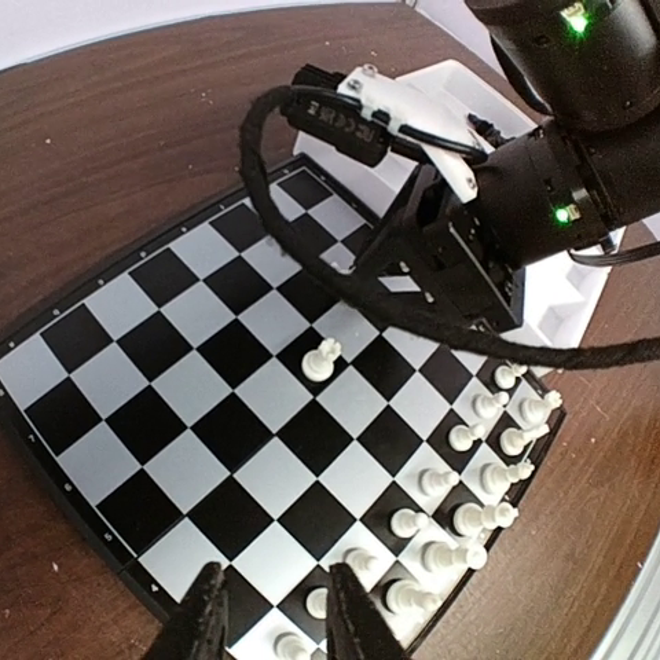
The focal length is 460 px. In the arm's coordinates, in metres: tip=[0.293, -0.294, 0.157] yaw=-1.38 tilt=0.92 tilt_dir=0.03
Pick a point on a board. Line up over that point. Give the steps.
Board: at (153, 391)
Spot straight below the gripper: (220, 572)
Gap right in the image ~ -0.041 m
Gap up in the image ~ 0.092 m
Image right, in the arm's axes = (cos(yaw), sin(yaw)) = (cos(-1.38), sin(-1.38)) = (0.190, -0.982)
Image up, in the arm's axes = (-sin(yaw), cos(yaw)) = (0.982, 0.190)
Move = gap right * image right + gap up * image up = -0.041 * (0.190, -0.982) + 0.092 * (0.982, 0.190) = (0.083, 0.058) m
New position = tip + move = (0.293, -0.294) + (0.083, 0.058) = (0.376, -0.236) m
Length of the move = sqrt(0.083**2 + 0.058**2) = 0.101 m
Lined up before the move (within 0.02 m)? 0.101 >= 0.02, so no
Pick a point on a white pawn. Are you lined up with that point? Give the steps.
White pawn: at (318, 365)
Spot straight below the gripper: (220, 572)
Gap right in the image ~ 0.047 m
Gap up in the image ~ 0.110 m
Image right, in the arm's axes = (cos(yaw), sin(yaw)) = (cos(-1.38), sin(-1.38)) = (0.190, -0.982)
Image up, in the arm's axes = (-sin(yaw), cos(yaw)) = (0.982, 0.190)
Move = gap right * image right + gap up * image up = 0.047 * (0.190, -0.982) + 0.110 * (0.982, 0.190) = (0.117, -0.025) m
New position = tip + move = (0.293, -0.294) + (0.117, -0.025) = (0.410, -0.319) m
Length of the move = sqrt(0.117**2 + (-0.025)**2) = 0.120 m
Lined up (within 0.02 m)? 0.120 >= 0.02, so no
